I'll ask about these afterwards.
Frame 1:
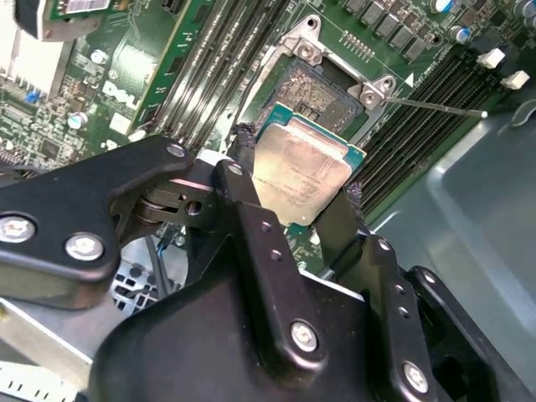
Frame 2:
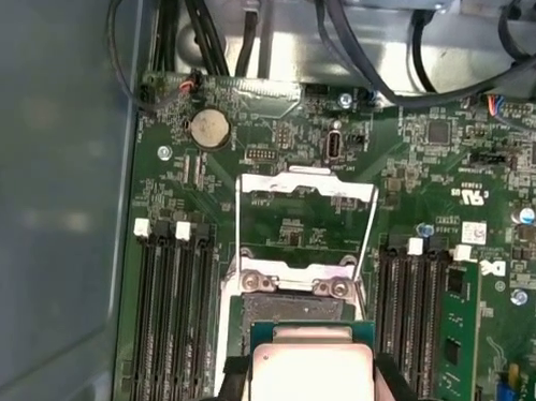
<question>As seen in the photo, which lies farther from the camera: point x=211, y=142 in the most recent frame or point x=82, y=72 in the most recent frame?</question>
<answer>point x=211, y=142 in the most recent frame</answer>
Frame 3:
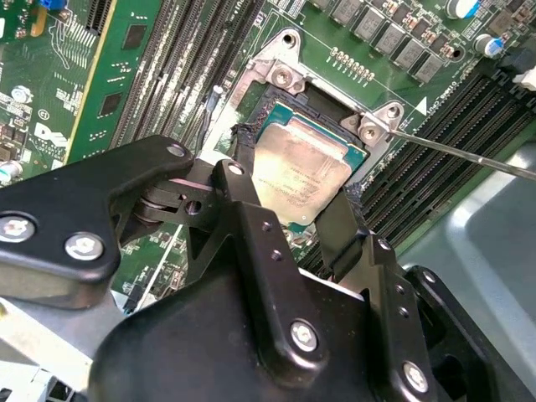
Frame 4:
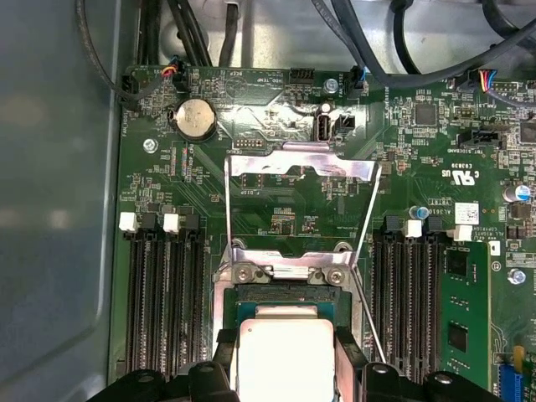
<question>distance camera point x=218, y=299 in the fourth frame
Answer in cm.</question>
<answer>16.8</answer>
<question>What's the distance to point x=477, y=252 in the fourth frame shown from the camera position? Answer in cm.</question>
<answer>14.7</answer>
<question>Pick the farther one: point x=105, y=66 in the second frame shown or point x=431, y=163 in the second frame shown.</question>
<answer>point x=431, y=163 in the second frame shown</answer>
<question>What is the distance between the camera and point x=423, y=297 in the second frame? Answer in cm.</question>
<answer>21.8</answer>
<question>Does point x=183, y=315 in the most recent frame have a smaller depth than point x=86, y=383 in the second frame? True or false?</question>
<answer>true</answer>
